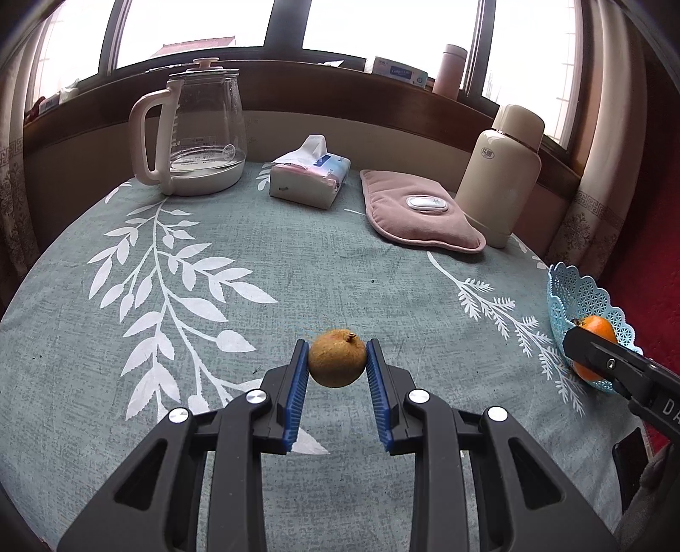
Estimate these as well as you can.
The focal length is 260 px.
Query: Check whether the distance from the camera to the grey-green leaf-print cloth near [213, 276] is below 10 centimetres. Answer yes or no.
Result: No
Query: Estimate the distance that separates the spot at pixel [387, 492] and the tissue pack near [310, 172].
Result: Somewhere around 34.5 centimetres.
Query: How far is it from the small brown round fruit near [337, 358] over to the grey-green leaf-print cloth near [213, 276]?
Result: It's about 15.4 centimetres.
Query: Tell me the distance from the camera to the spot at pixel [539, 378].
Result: Maybe 18.5 centimetres.
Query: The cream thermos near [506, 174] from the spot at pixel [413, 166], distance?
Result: ~27.2 centimetres
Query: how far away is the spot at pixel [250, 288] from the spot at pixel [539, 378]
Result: Approximately 28.6 centimetres.
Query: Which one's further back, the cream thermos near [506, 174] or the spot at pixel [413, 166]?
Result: Farther: the spot at pixel [413, 166]
